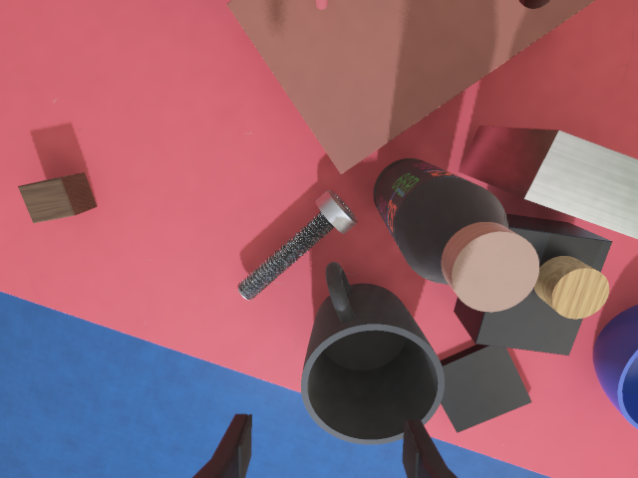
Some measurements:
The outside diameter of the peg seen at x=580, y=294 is 3.2 centimetres.
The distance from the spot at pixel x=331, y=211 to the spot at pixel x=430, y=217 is 9.9 centimetres.
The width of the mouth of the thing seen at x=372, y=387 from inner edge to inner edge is 8.0 centimetres.
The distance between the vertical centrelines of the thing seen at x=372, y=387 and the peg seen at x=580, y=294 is 13.4 centimetres.
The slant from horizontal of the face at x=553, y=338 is 0 deg.
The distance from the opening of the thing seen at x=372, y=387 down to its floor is 6.5 centimetres.
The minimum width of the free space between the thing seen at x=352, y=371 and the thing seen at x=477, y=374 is 2.5 centimetres.
